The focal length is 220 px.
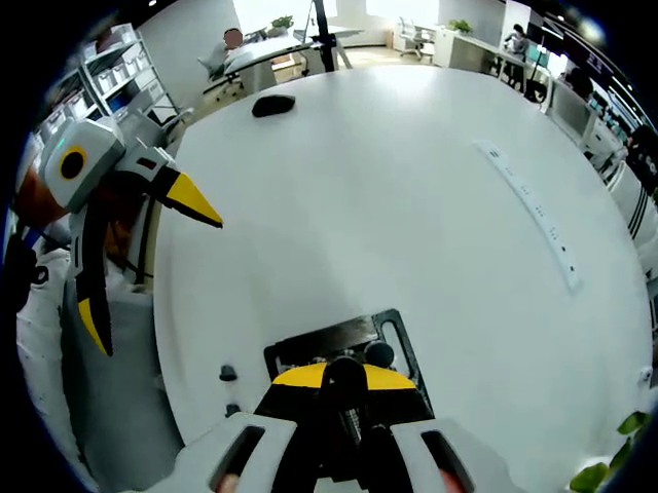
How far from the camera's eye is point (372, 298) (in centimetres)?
21.1

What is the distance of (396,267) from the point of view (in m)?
0.221

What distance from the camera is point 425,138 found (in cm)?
30.0

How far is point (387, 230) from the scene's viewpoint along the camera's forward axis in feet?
0.782

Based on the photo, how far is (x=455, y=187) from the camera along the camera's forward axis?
25.6 centimetres

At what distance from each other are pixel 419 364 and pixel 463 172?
0.268 metres

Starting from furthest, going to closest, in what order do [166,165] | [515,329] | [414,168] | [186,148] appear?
[186,148]
[414,168]
[515,329]
[166,165]

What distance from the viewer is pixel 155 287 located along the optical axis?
0.786 feet

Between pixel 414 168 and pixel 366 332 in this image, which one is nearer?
pixel 366 332

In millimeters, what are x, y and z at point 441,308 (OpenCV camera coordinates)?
(103, 47, 200)

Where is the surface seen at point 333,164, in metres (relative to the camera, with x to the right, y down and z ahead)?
(-0.008, -0.137, 0.286)

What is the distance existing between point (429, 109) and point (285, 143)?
11.81 inches

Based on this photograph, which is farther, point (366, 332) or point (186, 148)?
point (186, 148)

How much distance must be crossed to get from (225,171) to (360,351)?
1.122 feet

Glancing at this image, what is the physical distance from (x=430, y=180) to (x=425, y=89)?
0.350 metres

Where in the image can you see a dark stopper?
(344, 377)

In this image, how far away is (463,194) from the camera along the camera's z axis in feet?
0.823

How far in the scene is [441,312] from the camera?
0.199 m
